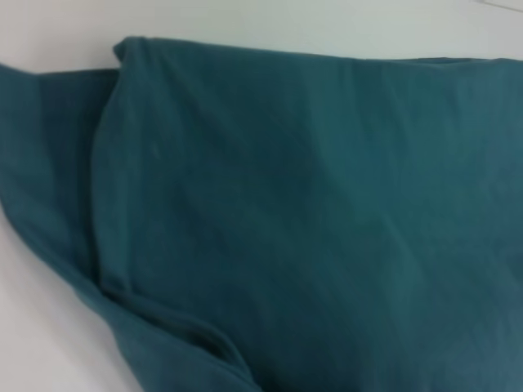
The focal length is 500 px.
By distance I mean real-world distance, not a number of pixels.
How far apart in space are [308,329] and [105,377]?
8.4 centimetres

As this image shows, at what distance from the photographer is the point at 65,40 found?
0.769ft

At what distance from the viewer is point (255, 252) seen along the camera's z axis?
22.0cm

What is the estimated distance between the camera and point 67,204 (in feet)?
0.64

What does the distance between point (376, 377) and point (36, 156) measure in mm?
167

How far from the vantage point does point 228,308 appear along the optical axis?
207 millimetres

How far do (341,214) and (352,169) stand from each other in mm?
34

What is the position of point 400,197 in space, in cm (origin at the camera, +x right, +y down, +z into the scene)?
(8.4, -0.1, 29.2)

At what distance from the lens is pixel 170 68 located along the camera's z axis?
0.765 feet

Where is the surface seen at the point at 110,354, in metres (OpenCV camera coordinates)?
(-0.053, 0.057, 0.185)

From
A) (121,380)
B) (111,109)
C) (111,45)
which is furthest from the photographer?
(111,45)

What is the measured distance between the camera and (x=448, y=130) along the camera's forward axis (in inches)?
13.72

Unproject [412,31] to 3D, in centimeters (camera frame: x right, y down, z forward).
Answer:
(12.7, -13.7, 40.8)

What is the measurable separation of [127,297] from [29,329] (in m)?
0.04

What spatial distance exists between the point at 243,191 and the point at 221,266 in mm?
39

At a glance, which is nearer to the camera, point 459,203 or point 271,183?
point 271,183

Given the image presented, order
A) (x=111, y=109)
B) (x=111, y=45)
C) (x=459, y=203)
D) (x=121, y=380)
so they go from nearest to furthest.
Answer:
(x=121, y=380)
(x=111, y=109)
(x=111, y=45)
(x=459, y=203)

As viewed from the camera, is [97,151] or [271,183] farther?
[271,183]

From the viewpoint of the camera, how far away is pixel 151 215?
0.21 meters

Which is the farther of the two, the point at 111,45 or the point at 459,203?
the point at 459,203

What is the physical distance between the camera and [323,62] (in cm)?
29.8

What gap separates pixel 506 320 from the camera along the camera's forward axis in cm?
27.4

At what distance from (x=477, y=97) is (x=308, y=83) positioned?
16.0 centimetres
